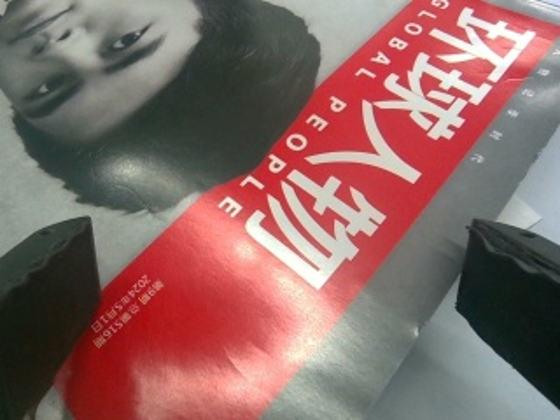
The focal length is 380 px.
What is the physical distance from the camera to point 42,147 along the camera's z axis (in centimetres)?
10.4

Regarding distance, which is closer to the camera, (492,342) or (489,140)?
(492,342)

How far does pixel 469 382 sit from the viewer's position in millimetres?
115

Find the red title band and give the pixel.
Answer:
(294, 228)

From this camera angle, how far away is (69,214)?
9.2cm

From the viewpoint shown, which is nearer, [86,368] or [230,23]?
[86,368]

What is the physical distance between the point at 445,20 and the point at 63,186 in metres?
0.137

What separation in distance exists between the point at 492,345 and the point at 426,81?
76mm

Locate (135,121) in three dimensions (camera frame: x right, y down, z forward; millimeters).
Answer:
(-43, -26, 109)

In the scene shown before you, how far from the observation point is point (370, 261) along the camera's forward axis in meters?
0.088

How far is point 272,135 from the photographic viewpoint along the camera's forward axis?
0.344 ft

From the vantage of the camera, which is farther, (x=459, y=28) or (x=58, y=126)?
(x=459, y=28)

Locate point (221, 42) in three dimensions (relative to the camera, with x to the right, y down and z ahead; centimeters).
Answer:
(-2.1, -6.0, 13.4)

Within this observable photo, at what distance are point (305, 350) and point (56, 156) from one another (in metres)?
0.084

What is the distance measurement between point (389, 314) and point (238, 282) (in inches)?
1.29

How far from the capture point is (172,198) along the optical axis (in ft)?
0.311

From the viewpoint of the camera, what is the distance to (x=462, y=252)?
0.295ft

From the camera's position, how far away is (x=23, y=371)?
58 millimetres
